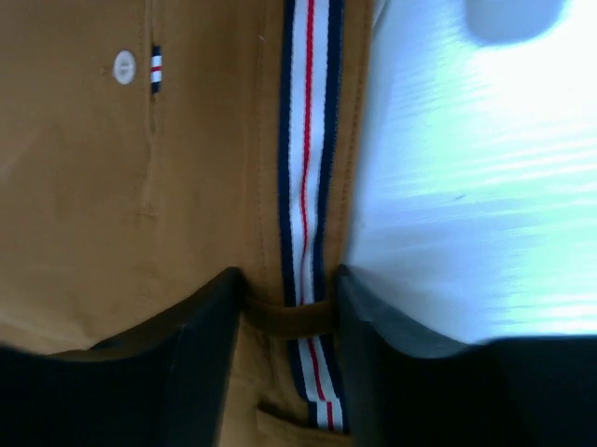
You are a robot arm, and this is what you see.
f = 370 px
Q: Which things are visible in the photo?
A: Brown garment, striped band, white button, dark gripper fingers
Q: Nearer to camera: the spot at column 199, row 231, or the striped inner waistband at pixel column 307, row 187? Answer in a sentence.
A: Checking the spot at column 199, row 231 against the striped inner waistband at pixel column 307, row 187, the one with less depth is the striped inner waistband at pixel column 307, row 187.
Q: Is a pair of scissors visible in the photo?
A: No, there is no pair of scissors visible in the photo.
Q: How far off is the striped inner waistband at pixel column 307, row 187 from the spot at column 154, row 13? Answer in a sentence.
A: As the crow flies, the spot at column 154, row 13 to the striped inner waistband at pixel column 307, row 187 is 10.0 centimeters.
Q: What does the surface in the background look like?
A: The surface is smooth and pale, with a bluish-white appearance.
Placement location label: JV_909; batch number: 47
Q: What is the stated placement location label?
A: The placement location label is JV_909.
